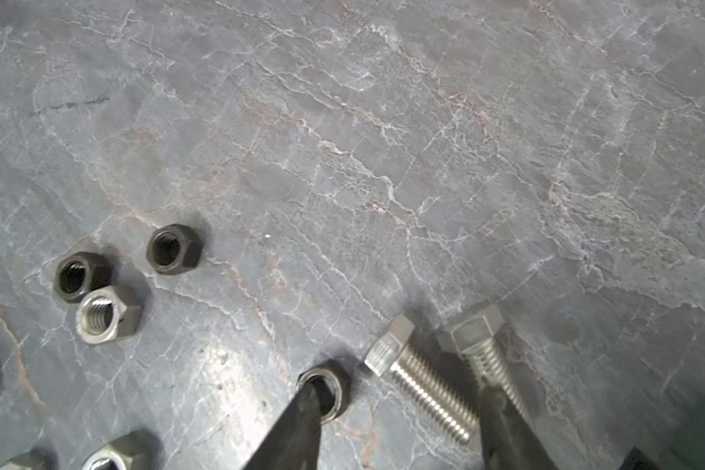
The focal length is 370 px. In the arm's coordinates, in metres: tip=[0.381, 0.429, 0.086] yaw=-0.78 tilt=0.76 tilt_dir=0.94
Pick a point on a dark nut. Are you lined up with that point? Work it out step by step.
Dark nut: at (330, 388)
Where the gripper would land if it went straight down: (413, 378)
Offset right in the picture ≈ -0.038 m
Offset up in the picture ≈ -0.006 m
Picture right, in the arm's axes = (cos(yaw), sin(yaw)) = (cos(-0.78), sin(-0.78)) = (0.711, -0.703)
Picture up, in the arm's axes = (-sin(yaw), cos(yaw)) = (0.703, 0.711)
Move = offset right × picture right + offset up × picture up = -0.038 × (0.711, -0.703) + (-0.006) × (0.703, 0.711) = (-0.031, 0.022) m
Goal = tip + move = (0.381, 0.429) + (-0.031, 0.022) = (0.350, 0.451) m
Distance to move = √((-0.031)² + 0.022²) = 0.038 m
Lined up (within 0.02 m)? 0.038 ≥ 0.02, so no
